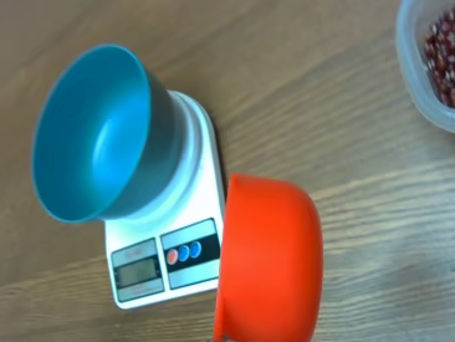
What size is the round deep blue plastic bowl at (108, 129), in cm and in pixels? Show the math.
Actual size: about 16.0 cm
Edge pixels: (106, 45), (106, 218)
Size in pixels = 218 - 45 = 173 px
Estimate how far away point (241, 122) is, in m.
0.40
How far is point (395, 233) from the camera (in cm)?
29.9
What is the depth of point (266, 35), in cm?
39.7
